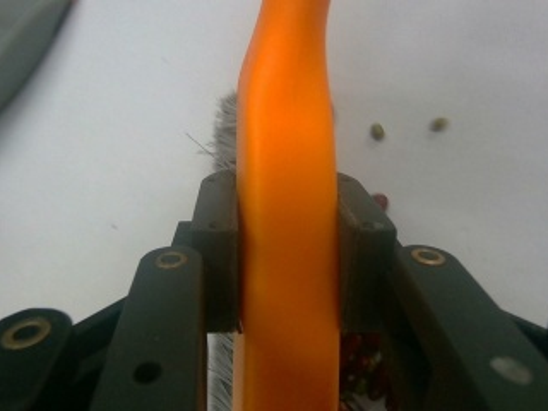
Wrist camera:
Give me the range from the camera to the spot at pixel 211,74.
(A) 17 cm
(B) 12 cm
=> A
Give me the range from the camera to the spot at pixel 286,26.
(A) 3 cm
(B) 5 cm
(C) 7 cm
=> C
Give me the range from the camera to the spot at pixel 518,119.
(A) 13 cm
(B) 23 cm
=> A
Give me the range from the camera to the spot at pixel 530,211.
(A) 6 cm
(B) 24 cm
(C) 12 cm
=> C
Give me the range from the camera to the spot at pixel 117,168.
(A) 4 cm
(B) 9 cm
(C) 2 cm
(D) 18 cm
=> D
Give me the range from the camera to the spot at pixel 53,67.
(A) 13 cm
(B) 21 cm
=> B
